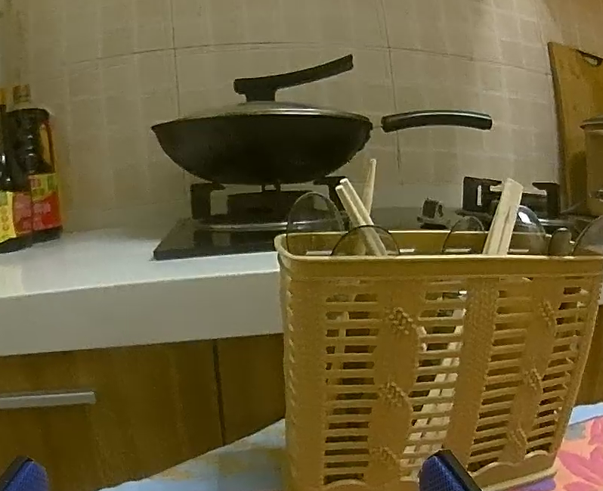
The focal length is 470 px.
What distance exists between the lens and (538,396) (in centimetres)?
23.2

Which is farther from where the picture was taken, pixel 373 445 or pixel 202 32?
pixel 202 32

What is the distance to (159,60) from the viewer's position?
0.863 metres

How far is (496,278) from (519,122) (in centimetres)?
99.1

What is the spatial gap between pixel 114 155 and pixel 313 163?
474 mm

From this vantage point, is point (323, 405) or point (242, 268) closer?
point (323, 405)

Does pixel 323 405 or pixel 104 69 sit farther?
pixel 104 69

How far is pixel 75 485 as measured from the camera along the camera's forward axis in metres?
0.353

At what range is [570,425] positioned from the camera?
301 millimetres

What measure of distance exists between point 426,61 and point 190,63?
0.509 m

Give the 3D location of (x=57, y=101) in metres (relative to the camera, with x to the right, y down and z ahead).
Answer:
(-0.481, -0.316, 0.827)

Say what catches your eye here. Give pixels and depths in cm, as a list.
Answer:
- black wok (257, 134): 54.0 cm
- white counter (55, 292): 31.7 cm
- tan slatted utensil basket (440, 373): 21.8 cm

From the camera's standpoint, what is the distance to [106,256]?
471mm

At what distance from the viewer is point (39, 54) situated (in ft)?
2.637

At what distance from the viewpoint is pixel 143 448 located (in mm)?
361

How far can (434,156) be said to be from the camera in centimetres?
100.2

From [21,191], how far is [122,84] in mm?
337

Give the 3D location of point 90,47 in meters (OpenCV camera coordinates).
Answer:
(-0.410, -0.428, 0.827)
